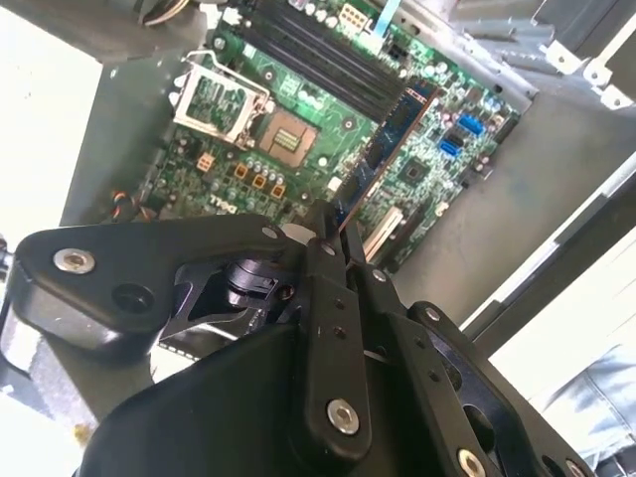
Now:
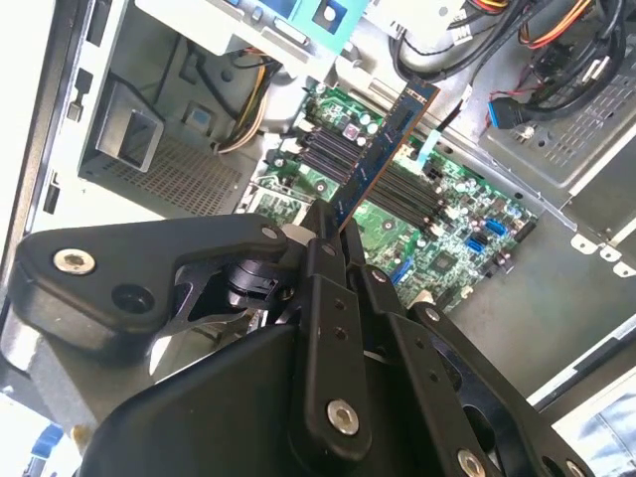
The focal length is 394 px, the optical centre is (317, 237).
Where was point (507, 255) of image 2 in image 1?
[485, 159]
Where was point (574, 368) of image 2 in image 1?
[554, 241]
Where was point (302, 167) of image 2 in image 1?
[246, 48]
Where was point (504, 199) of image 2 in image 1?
[480, 89]
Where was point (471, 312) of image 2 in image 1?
[446, 230]
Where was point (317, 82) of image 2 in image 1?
out of view
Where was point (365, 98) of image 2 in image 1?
out of view
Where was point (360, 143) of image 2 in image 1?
[309, 12]
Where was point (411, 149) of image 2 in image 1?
[370, 21]
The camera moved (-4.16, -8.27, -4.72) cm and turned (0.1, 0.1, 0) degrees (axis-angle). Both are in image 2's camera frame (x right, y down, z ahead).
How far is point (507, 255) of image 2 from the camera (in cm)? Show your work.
Match in image 1: (485, 159)
Lens distortion: small
With the camera's turn undone = (485, 159) rotated by (-0.1, -0.1, 0) degrees = (484, 160)
Disparity in y = 160 − 255 = -95 px
Pixels from centre = 160 − 237 = -77 px
Depth = (focal length × move down − pixels from centre × move ahead) ÷ disparity = (394 × (-8.27) − (-77) × (-4.72)) ÷ (-95) = (-3258.38 − 363.44) ÷ (-95) = -3621.82 ÷ (-95) = 38.1 cm
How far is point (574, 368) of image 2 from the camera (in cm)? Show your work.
Match in image 1: (554, 241)
Lens distortion: small
With the camera's turn undone = (554, 241) rotated by (-0.1, -0.1, 0) degrees = (553, 242)
Disparity in y = 242 − 368 = -126 px
Pixels from centre = 242 − 237 = 5 px
Depth = (focal length × move down − pixels from centre × move ahead) ÷ disparity = (394 × (-8.27) − 5 × (-4.72)) ÷ (-126) = (-3258.38 − (-23.6)) ÷ (-126) = -3234.78 ÷ (-126) = 25.7 cm
